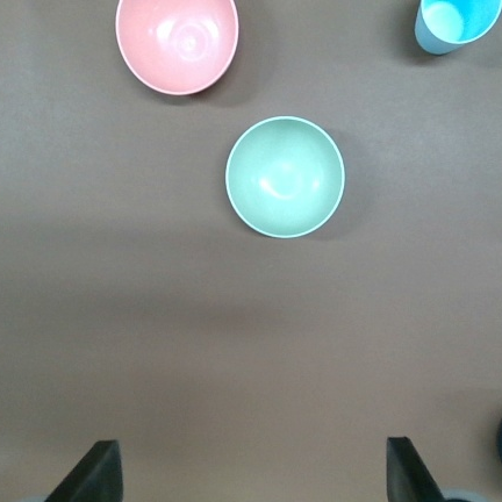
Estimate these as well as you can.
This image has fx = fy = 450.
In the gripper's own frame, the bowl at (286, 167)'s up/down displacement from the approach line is 152mm up.
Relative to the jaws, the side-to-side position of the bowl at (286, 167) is 16mm to the right.
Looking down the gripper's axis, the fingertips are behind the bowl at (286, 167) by 409mm.
